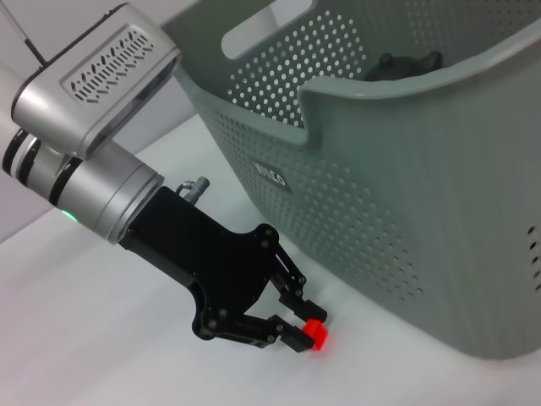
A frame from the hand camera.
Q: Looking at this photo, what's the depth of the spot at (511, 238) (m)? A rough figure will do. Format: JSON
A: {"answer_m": 0.23}
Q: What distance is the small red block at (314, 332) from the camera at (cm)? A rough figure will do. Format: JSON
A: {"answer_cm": 36}
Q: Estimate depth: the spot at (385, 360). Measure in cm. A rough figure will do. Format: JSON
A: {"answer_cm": 33}
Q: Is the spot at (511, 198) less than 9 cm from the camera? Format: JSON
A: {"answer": false}
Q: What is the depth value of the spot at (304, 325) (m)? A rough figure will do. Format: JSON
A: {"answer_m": 0.37}
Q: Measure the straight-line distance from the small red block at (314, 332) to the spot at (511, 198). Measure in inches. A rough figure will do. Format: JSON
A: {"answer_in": 7}
